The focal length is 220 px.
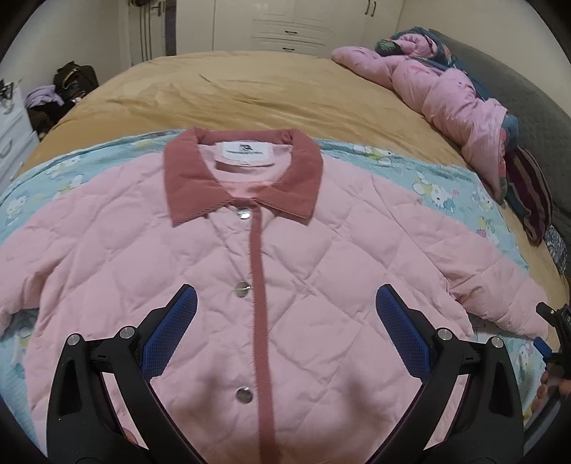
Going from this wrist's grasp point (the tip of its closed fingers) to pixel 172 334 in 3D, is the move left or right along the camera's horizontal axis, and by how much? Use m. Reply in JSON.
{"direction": "left", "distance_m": 0.048}

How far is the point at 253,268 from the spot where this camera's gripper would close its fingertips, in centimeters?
8.8

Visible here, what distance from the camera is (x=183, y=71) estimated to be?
28.00 inches

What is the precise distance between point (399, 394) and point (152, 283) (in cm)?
26.2

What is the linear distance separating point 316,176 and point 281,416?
274 mm

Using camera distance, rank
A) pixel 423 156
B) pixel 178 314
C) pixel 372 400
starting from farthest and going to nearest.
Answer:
pixel 423 156 → pixel 372 400 → pixel 178 314

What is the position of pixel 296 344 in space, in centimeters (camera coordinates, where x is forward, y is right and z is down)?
(17.2, 1.0, 10.3)

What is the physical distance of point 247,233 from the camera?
0.236m

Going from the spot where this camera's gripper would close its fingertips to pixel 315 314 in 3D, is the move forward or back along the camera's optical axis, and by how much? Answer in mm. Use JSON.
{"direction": "forward", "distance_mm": 62}

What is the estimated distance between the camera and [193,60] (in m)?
0.857

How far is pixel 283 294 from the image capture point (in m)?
0.202

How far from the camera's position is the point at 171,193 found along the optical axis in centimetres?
24.0

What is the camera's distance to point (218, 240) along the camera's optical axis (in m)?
0.225

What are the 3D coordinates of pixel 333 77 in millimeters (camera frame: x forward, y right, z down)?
(846, 228, -710)

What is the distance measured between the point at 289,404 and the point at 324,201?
0.231 m

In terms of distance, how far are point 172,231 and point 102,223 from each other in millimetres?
104

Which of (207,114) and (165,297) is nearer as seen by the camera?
(165,297)

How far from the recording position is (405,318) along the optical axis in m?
0.076

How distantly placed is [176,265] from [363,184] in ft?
0.881

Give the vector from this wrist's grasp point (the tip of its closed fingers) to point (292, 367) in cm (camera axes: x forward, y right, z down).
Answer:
(2.7, 0.6, 8.3)

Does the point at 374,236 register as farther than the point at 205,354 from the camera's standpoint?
Yes

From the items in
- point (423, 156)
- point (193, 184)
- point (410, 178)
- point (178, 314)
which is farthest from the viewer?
point (423, 156)

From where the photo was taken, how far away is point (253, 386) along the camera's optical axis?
0.144m

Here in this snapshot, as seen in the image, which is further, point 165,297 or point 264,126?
point 264,126

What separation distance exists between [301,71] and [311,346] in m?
1.031

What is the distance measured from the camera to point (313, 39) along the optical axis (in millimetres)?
1688

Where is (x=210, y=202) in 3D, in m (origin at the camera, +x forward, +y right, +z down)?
(0.244, -0.086, -0.029)
